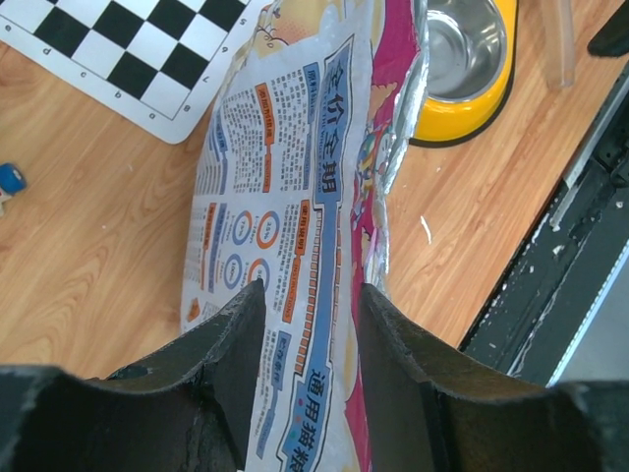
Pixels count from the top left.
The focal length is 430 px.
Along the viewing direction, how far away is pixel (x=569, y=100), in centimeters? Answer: 53.4cm or so.
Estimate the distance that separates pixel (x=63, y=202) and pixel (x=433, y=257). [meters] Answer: Estimated: 0.395m.
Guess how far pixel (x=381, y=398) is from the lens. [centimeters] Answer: Somewhere near 9.5cm.
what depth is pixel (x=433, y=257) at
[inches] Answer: Roughly 19.4in from the viewpoint.
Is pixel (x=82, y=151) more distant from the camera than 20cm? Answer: Yep.
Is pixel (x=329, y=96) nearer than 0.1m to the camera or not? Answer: Nope.
